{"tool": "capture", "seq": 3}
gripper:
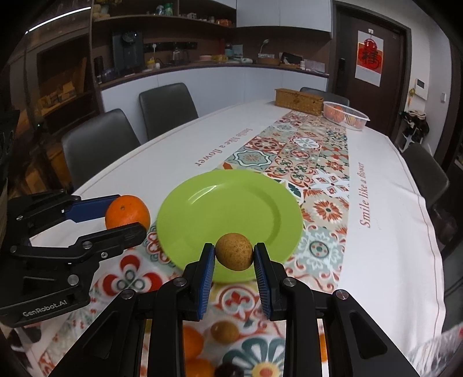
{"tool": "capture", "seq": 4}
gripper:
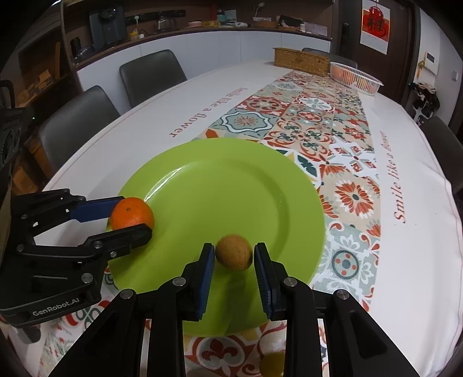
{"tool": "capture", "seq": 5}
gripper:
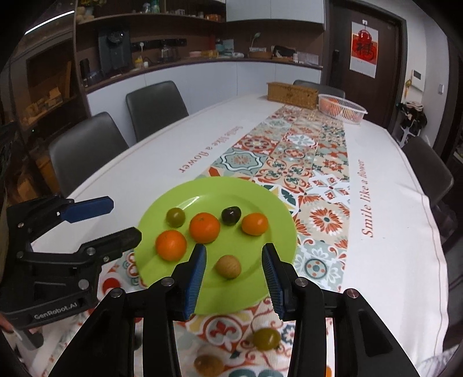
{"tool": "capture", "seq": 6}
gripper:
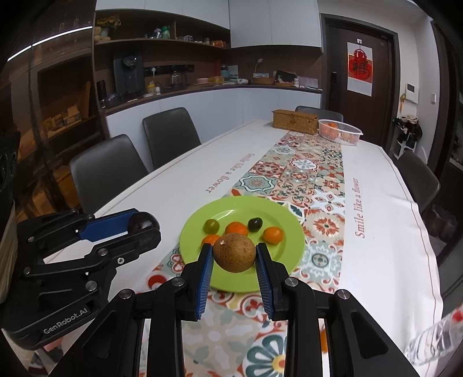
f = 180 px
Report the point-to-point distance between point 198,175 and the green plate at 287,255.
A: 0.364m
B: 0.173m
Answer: A: 0.364m
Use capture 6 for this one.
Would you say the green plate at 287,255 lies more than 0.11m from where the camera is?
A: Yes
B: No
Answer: A: Yes
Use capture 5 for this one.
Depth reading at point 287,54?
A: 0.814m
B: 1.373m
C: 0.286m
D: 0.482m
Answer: B: 1.373m
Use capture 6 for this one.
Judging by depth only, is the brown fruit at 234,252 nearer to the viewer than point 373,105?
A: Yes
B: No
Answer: A: Yes
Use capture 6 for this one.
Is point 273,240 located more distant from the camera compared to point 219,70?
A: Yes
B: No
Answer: B: No
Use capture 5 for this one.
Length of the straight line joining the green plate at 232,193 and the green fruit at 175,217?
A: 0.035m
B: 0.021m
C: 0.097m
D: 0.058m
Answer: C: 0.097m
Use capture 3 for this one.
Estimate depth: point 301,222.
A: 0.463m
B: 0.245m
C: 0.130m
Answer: B: 0.245m
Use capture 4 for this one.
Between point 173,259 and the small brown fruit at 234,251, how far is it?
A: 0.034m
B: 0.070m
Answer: B: 0.070m
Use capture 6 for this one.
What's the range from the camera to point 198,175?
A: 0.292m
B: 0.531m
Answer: B: 0.531m
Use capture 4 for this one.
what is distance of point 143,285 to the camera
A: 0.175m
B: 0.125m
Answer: B: 0.125m
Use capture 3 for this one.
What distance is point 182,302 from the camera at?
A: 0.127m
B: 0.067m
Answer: B: 0.067m
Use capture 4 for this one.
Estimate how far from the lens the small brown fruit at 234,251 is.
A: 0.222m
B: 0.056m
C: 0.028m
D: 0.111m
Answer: D: 0.111m
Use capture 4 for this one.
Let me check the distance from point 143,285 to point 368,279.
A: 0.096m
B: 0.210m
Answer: B: 0.210m
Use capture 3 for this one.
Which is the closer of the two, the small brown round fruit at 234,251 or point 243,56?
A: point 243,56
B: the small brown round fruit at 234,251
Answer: B: the small brown round fruit at 234,251
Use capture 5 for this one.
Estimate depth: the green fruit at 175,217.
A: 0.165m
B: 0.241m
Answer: B: 0.241m
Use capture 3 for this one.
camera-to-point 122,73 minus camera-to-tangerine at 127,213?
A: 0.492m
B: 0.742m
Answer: B: 0.742m
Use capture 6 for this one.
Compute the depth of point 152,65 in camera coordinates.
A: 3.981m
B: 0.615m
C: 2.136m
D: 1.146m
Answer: D: 1.146m
